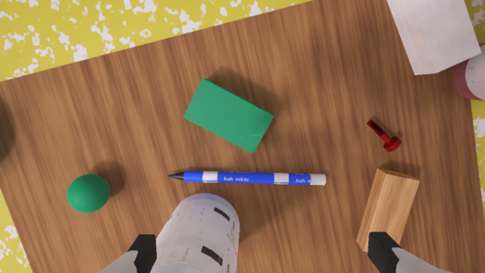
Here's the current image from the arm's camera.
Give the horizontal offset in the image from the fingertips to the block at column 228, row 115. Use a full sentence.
For the fingers to line up with the block at column 228, row 115, the hand should shift 0.8 inches left.

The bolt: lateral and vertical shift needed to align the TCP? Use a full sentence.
Before approaching the bolt, the arm must first move 4.5 inches right and 1.4 inches up.

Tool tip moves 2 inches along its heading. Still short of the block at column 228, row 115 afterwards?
Yep

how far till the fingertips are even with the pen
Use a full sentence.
Depth-wise, along the approach, the pen lies in front of the fingers by 4.6 inches.

